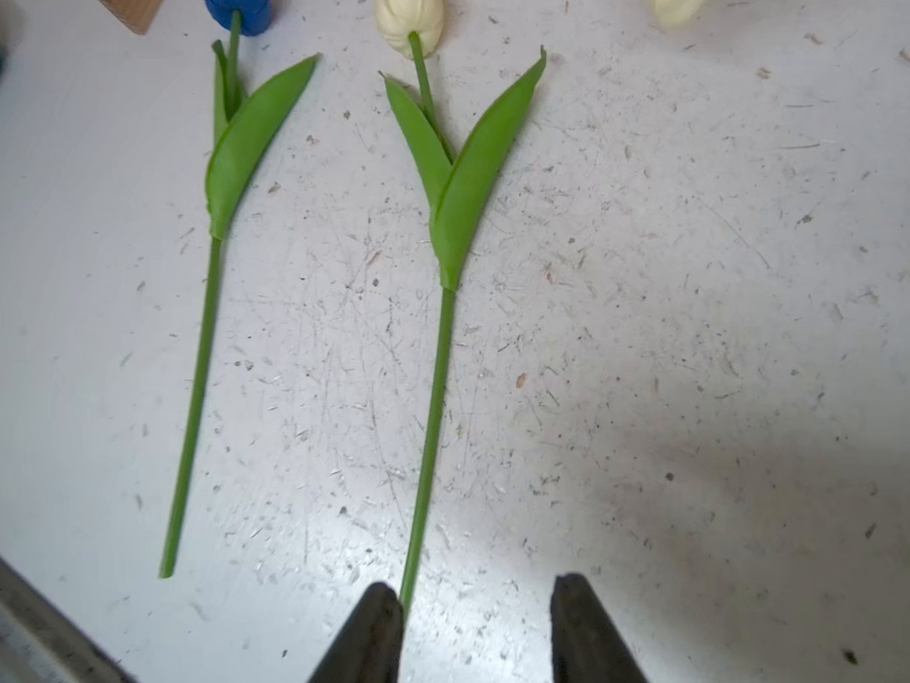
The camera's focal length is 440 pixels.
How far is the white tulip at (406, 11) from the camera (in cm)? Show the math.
Actual size ≈ 3.5 cm
Edges: (375, 11), (443, 11)
Size in the image = 443 − 375 = 68 px
Depth = focal length × actual size ÷ size in the image = 440 × 3.5 ÷ 68 = 22.6 cm
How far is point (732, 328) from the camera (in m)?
0.181
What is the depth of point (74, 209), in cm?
27.9
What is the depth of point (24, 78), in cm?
31.7
